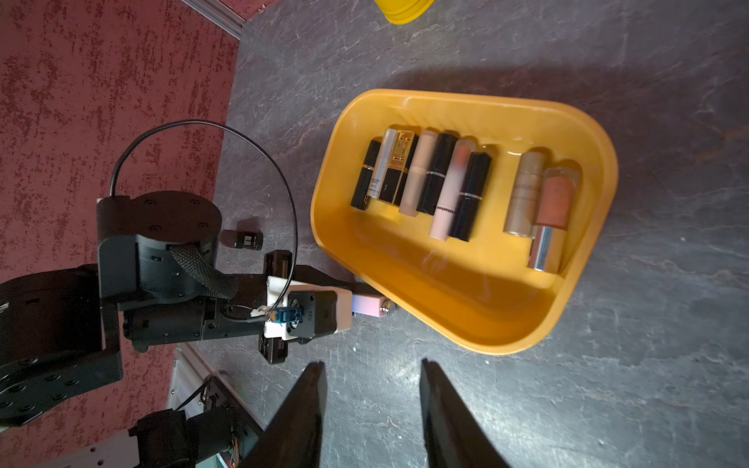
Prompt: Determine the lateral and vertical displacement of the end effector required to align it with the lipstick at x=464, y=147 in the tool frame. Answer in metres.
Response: It's 0.089 metres to the right and 0.041 metres up in the gripper's frame.

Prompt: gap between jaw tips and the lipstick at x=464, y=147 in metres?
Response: I estimate 0.218 metres.

